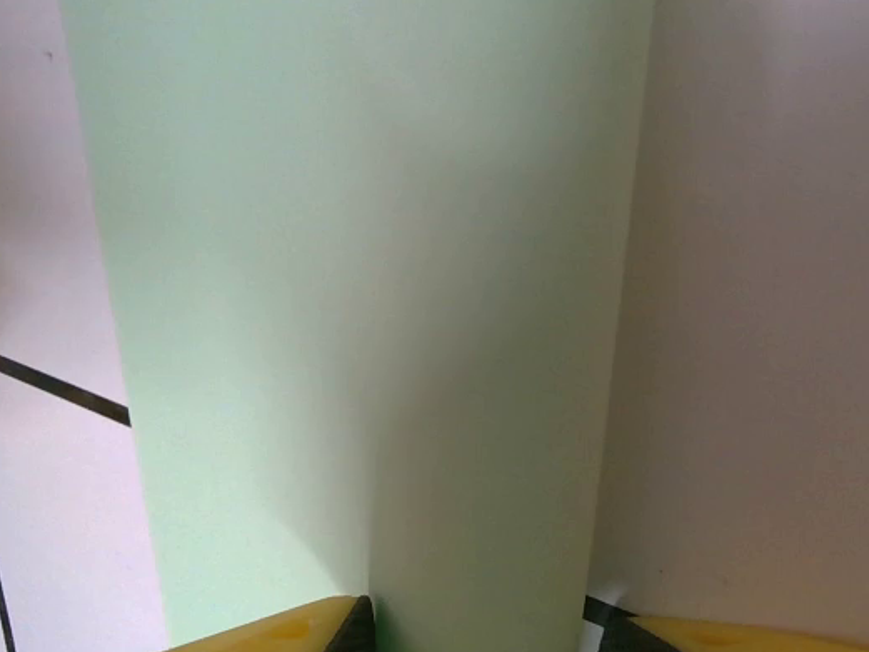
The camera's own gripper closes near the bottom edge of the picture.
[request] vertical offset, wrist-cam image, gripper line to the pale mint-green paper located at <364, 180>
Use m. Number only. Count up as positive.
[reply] 0.06
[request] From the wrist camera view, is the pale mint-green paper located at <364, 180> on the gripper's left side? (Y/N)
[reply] Y
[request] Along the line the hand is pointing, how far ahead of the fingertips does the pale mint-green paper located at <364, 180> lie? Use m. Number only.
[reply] 0.01
